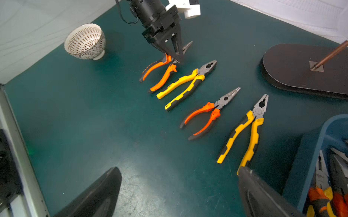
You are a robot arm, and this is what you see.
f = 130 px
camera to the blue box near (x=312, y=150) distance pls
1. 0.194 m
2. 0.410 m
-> 1
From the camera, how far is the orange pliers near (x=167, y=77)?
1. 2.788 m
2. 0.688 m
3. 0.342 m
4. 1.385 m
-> 3
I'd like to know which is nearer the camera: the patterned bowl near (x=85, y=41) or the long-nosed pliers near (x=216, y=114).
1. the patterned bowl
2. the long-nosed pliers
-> 2
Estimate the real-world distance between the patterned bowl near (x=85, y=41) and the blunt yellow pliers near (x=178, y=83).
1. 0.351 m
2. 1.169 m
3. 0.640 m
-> 1
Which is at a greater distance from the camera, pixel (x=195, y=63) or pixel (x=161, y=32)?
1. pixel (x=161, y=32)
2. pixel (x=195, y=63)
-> 2
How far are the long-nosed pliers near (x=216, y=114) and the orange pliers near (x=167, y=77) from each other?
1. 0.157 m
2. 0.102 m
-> 1
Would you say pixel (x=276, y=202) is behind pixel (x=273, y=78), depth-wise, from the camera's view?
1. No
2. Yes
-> 1
